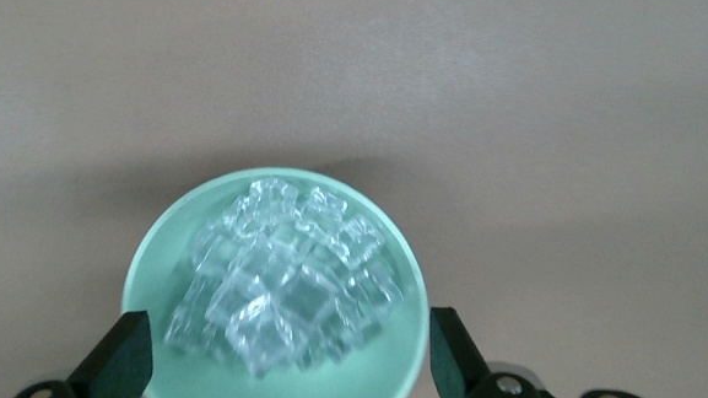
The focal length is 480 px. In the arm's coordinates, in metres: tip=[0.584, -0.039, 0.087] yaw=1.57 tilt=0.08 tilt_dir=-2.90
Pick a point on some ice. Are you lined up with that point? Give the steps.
Ice: pixel (282, 279)
Spot straight below the gripper: (300, 264)
Offset right in the picture ≈ -0.009 m
Offset up in the picture ≈ -0.007 m
Picture right, in the arm's axes = (cos(yaw), sin(yaw)) = (cos(1.57), sin(1.57)) = (0.001, 1.000)
Picture up, in the arm's axes = (-sin(yaw), cos(yaw)) = (-1.000, 0.001)
Move = offset right * picture right + offset up * picture up = -0.009 * (0.001, 1.000) + (-0.007) * (-1.000, 0.001) = (0.007, -0.009) m
New position = tip + move = (0.584, -0.039) + (0.007, -0.009) = (0.591, -0.048) m
Length of the move = sqrt(0.007^2 + (-0.009)^2) = 0.011 m
Lined up (within 0.02 m)? 0.011 < 0.02, so yes
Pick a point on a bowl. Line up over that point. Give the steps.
Bowl: pixel (172, 394)
Spot straight below the gripper: (300, 264)
Offset right in the picture ≈ -0.059 m
Offset up in the picture ≈ -0.055 m
Picture right, in the arm's axes = (cos(yaw), sin(yaw)) = (cos(1.57), sin(1.57)) = (0.001, 1.000)
Picture up, in the arm's axes = (-sin(yaw), cos(yaw)) = (-1.000, 0.001)
Move = offset right * picture right + offset up * picture up = -0.059 * (0.001, 1.000) + (-0.055) * (-1.000, 0.001) = (0.055, -0.059) m
New position = tip + move = (0.584, -0.039) + (0.055, -0.059) = (0.639, -0.098) m
Length of the move = sqrt(0.055^2 + (-0.059)^2) = 0.081 m
Already lined up (within 0.02 m)? 0.081 >= 0.02, so no
